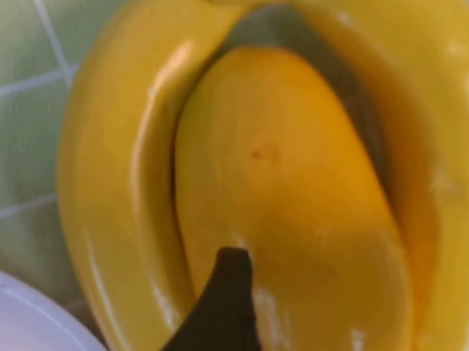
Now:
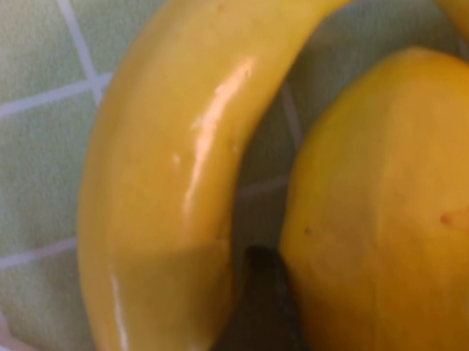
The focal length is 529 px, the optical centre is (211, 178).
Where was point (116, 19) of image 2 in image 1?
[82, 24]
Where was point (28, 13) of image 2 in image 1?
[14, 19]
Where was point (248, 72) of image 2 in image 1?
[175, 50]
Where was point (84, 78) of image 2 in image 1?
[58, 68]
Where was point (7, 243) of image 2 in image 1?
out of view
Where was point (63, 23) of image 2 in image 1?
[42, 26]
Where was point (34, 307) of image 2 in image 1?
[18, 251]
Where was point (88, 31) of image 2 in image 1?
[61, 32]
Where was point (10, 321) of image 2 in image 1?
out of view
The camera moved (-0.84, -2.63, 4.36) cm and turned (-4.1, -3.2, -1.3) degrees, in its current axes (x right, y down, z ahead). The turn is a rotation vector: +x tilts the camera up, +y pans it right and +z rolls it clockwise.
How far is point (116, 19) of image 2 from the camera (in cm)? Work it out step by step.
Match in image 1: (82, 24)
Lens distortion: small
Without the rotation = (82, 24) rotated by (4.1, 3.2, 1.3) degrees = (114, -19)
Parallax in y = -19 - 19 = -38 px
Pixels from centre = -19 - 178 = -197 px
Depth = (focal length · move down - pixels from centre · move ahead) / parallax = (529 · (-2.63) - (-197) · 4.36) / (-38) = (-1391.27 - (-858.92)) / (-38) = -532.35 / (-38) = 14.0 cm
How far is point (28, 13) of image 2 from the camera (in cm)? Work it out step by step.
Match in image 1: (14, 19)
Lens distortion: small
Without the rotation = (14, 19) rotated by (4.1, 3.2, 1.3) degrees = (47, -24)
Parallax in y = -24 - 13 = -37 px
Pixels from centre = -24 - 178 = -202 px
Depth = (focal length · move down - pixels from centre · move ahead) / parallax = (529 · (-2.63) - (-202) · 4.36) / (-37) = (-1391.27 - (-880.72)) / (-37) = -510.55 / (-37) = 13.8 cm
